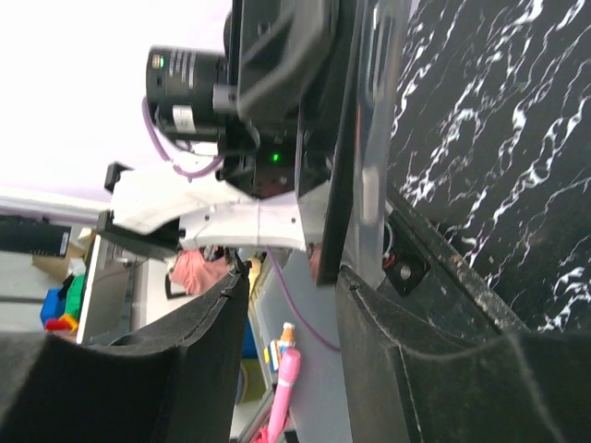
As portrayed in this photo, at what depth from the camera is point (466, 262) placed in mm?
469

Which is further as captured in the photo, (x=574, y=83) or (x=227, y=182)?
(x=574, y=83)

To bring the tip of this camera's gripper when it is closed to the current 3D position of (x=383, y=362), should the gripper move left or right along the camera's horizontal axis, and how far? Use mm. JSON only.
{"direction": "right", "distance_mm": 19}

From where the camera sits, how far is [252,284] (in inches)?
42.42

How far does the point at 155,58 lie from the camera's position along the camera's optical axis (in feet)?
0.764

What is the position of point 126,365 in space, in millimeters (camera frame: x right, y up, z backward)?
(-21, -17, -45)

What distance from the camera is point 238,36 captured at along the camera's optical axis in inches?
7.29

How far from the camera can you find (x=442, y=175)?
52.4cm

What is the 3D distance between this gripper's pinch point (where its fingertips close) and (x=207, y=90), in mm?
152

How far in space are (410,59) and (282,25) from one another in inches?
22.24

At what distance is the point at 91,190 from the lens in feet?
2.367

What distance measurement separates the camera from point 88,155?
0.674 meters

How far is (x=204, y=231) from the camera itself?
0.490 m

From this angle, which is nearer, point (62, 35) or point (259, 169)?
point (259, 169)

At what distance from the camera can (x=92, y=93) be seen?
23.99 inches

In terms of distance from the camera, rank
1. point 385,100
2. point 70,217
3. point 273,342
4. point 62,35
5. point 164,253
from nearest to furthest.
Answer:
point 385,100 → point 164,253 → point 62,35 → point 70,217 → point 273,342

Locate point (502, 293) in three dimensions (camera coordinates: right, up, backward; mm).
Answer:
(241, -80, -419)

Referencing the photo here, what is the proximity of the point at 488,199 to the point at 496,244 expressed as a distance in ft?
0.191

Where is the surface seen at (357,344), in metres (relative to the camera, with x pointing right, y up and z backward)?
(0.017, -0.034, -0.102)

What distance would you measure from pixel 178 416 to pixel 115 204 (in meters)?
0.402

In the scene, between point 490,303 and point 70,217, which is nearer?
point 490,303

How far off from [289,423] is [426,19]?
2.760ft

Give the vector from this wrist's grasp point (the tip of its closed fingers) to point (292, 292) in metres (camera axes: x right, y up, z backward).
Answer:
(-0.007, -0.142, -0.727)

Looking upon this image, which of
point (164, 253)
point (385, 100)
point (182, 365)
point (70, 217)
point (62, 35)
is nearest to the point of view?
point (182, 365)

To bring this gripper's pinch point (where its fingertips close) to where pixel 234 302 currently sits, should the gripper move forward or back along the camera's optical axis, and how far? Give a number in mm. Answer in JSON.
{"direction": "back", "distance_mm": 35}

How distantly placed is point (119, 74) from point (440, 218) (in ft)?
1.853

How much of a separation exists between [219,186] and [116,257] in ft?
2.314
